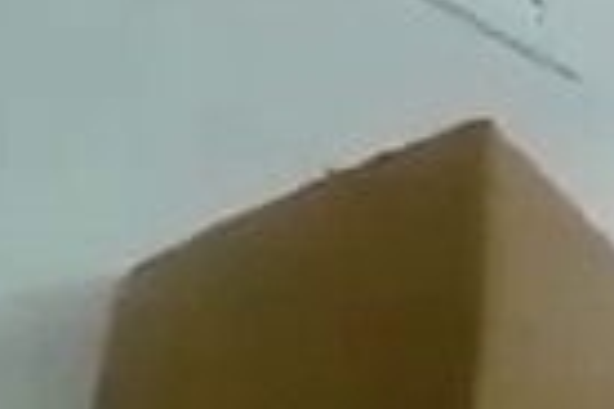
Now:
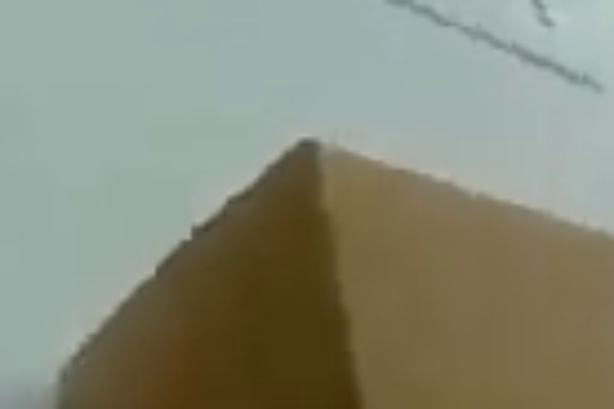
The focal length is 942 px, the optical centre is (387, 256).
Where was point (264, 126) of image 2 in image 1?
[248, 147]
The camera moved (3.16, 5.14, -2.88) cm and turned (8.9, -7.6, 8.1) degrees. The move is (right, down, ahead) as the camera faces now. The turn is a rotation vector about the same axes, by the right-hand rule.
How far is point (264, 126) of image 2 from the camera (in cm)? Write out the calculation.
In image 1: (248, 147)
Lens distortion: small
With the camera's turn undone = (248, 147) rotated by (-8.9, 7.6, -8.1) degrees = (371, 306)
Disparity in y = 306 - 126 = 180 px
Pixels from centre = 306 - 256 = 50 px
Depth = (focal length * move down - pixels from centre * move ahead) / disparity = (942 * 5.14 - 50 * (-2.88)) / 180 = (4841.88 - (-144)) / 180 = 4985.88 / 180 = 27.7 cm
